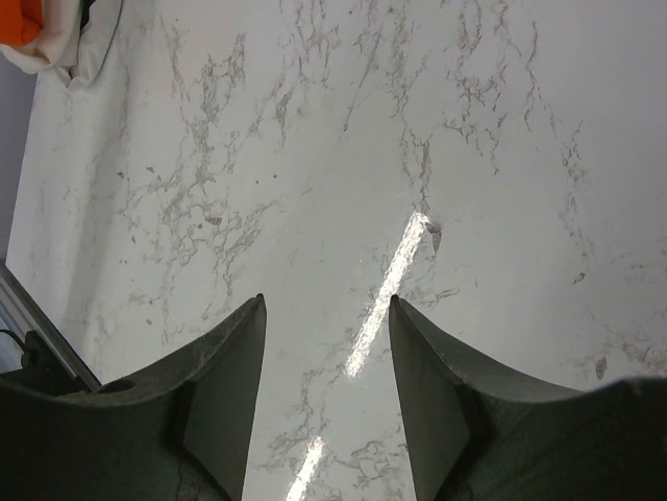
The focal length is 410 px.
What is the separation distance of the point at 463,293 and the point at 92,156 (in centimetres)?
52.6

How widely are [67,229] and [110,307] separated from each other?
0.158m

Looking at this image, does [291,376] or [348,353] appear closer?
[348,353]

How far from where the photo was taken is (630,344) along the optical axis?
23.8cm

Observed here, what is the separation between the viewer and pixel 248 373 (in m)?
0.119

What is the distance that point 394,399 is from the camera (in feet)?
1.049

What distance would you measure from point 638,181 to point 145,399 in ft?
0.905

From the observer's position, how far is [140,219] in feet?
1.639

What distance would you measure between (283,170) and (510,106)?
0.640 ft

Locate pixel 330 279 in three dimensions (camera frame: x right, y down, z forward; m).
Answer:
(-0.001, 0.024, 0.350)

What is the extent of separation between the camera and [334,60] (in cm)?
34.3

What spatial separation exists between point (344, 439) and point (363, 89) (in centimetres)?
29.2

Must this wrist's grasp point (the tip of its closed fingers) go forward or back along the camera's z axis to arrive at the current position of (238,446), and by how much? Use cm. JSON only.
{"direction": "back", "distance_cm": 4.3}

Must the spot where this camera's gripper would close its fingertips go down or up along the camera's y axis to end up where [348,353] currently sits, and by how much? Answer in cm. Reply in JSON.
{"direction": "down", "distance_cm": 6.5}

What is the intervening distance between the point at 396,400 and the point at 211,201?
10.57 inches

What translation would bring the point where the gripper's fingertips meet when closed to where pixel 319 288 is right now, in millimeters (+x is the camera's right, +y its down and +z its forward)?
(-9, 12, 208)

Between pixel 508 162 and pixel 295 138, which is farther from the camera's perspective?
pixel 295 138

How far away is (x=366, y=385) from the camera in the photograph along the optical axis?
333 mm

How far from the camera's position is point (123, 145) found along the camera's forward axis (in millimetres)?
515

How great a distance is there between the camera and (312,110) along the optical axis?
35.6cm

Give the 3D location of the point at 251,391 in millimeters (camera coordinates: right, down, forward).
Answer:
(-24, 43, 123)

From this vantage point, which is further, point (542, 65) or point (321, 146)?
point (321, 146)

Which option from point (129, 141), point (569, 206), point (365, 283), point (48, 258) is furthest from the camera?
point (48, 258)

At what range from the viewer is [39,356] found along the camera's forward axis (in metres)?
0.639

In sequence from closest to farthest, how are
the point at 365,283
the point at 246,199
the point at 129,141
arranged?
the point at 365,283
the point at 246,199
the point at 129,141

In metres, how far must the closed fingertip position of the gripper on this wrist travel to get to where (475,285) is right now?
0.170

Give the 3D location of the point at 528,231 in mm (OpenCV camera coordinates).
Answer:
(129, -13, 266)
